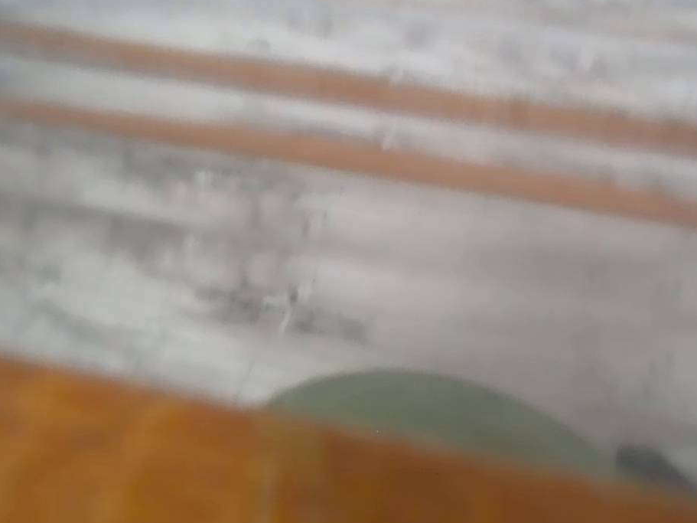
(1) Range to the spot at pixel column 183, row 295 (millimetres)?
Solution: 195 mm
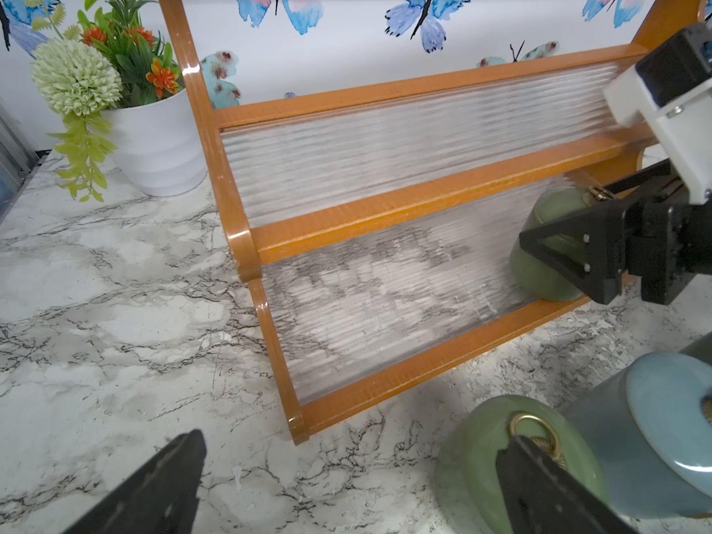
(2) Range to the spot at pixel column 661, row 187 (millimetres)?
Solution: 206 mm
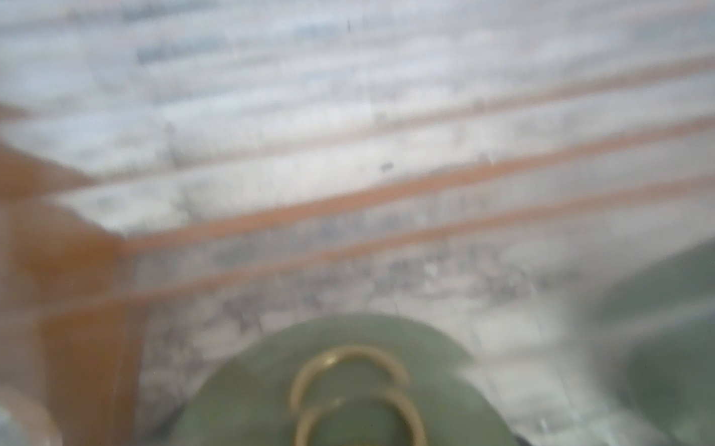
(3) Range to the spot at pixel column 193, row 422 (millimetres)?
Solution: 68 mm
